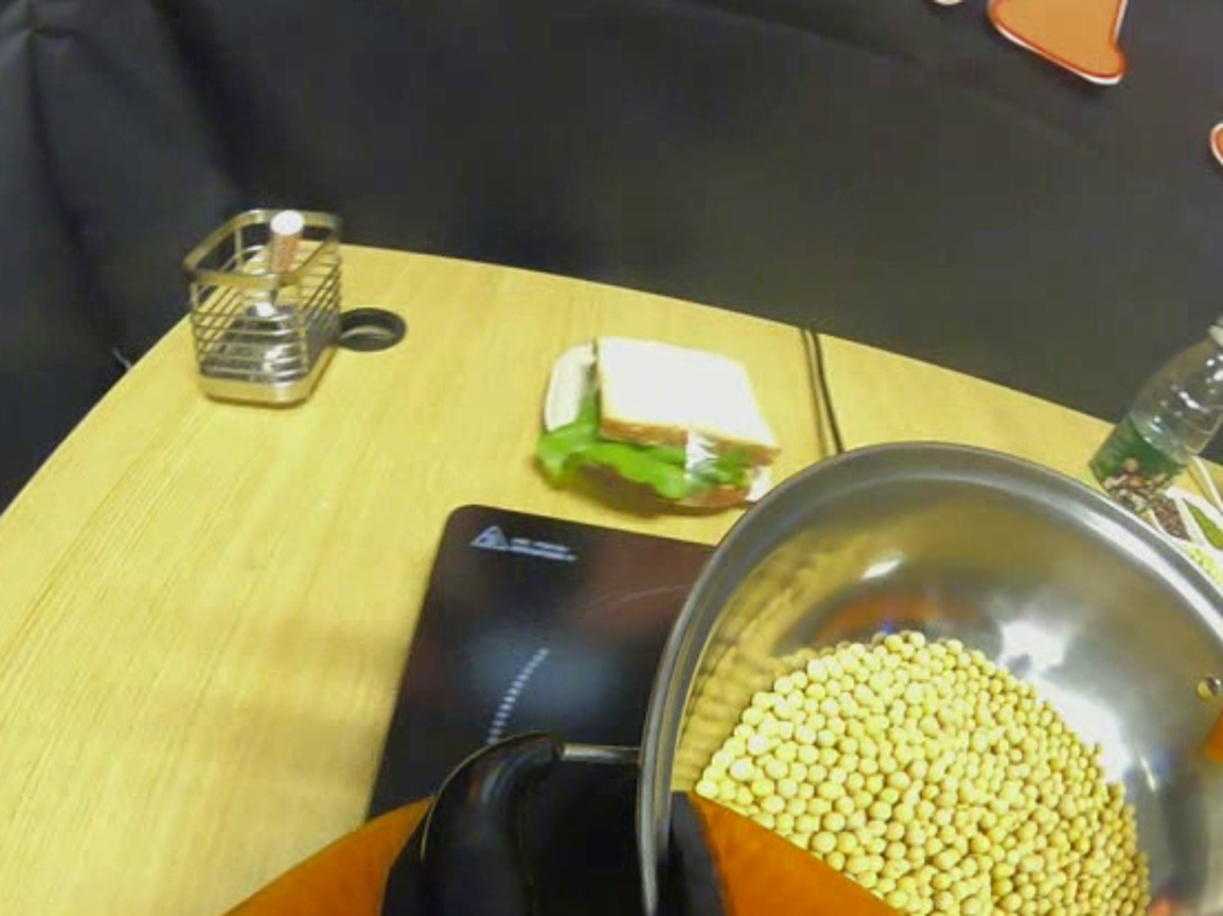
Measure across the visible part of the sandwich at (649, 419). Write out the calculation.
Physical size ≈ 15.5 cm
Edges: (544, 399), (779, 445)
Size in pixels = sqrt((779 - 544)^2 + (445 - 399)^2) = 239 px
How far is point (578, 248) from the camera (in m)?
0.63
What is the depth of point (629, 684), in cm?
25.4
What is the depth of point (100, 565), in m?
0.30
